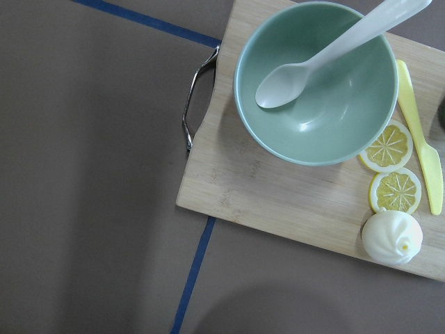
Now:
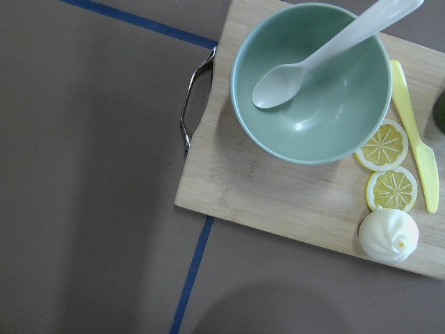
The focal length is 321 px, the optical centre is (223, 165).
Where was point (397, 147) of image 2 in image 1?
[401, 149]
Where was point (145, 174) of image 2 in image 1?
[147, 173]
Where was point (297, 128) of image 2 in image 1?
[301, 128]
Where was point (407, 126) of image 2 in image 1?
[412, 127]
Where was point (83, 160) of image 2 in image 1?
[84, 159]
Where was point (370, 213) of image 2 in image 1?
[373, 215]
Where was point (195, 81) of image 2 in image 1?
[198, 80]
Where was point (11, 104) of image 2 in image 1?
[11, 101]
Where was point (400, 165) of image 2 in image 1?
[405, 166]
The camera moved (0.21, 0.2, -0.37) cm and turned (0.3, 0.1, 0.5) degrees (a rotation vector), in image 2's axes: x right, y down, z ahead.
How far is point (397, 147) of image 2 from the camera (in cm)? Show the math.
In image 1: (401, 149)
Lens distortion: small
Without the rotation = (401, 149) rotated by (-0.3, -0.1, -0.5) degrees = (400, 149)
Shift in x = 400 − 397 = 3 px, too small to triangulate
Depth ≈ 35.2 cm
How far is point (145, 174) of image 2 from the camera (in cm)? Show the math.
In image 1: (147, 173)
Lens distortion: small
Without the rotation = (147, 173) rotated by (-0.3, -0.1, -0.5) degrees = (146, 175)
Shift in x = 146 − 145 = 1 px, too small to triangulate
Depth ≈ 35.4 cm
